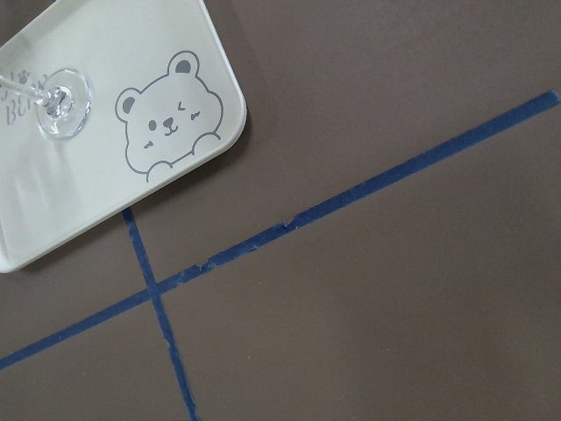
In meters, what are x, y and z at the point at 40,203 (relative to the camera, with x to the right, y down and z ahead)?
(-0.236, -0.006, 0.396)

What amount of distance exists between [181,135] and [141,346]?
0.182 meters

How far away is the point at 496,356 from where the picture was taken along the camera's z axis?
251mm

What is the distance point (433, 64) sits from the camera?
10.93 inches

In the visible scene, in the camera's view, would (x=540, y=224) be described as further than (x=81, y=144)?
No

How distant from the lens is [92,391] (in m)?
0.359

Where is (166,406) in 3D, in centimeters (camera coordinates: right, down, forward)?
(-9.4, 16.1, 33.1)

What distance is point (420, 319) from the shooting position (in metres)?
0.268

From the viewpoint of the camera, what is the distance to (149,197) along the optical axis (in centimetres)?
35.3

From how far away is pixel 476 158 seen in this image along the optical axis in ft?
0.865

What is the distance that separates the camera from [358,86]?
0.967ft

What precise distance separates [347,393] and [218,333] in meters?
0.107

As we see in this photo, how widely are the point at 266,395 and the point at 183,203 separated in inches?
6.48

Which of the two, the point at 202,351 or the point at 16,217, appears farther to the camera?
the point at 16,217

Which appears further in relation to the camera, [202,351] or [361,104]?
[202,351]

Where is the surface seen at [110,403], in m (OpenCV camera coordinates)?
(-0.149, 0.168, 0.351)

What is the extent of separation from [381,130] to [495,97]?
0.074 metres

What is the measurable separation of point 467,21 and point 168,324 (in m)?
0.318

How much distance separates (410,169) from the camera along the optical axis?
278 millimetres

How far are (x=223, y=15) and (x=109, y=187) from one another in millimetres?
180

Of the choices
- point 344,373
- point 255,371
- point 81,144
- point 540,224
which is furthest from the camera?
point 81,144

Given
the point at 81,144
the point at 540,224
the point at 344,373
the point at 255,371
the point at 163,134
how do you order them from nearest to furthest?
the point at 540,224 < the point at 344,373 < the point at 255,371 < the point at 163,134 < the point at 81,144

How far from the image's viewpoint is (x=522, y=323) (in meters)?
0.248
